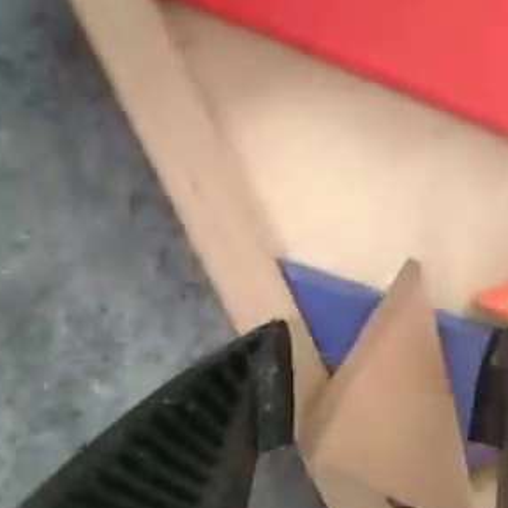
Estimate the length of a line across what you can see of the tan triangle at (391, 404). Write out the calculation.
Physical size ≈ 2.1 cm
Opposite edges: (312, 420), (451, 393)
Size in the image = √((451 − 312)² + (420 − 393)²) = 142 px
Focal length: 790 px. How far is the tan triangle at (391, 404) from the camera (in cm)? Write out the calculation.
Depth = focal length × physical size ÷ size in the image = 790 × 2.1 ÷ 142 = 11.7 cm
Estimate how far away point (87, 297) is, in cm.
12.4
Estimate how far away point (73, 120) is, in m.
0.119
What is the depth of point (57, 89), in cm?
11.8
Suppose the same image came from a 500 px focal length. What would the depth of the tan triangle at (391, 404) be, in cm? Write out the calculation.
Depth = focal length × physical size ÷ size in the image = 500 × 2.1 ÷ 142 = 7.4 cm
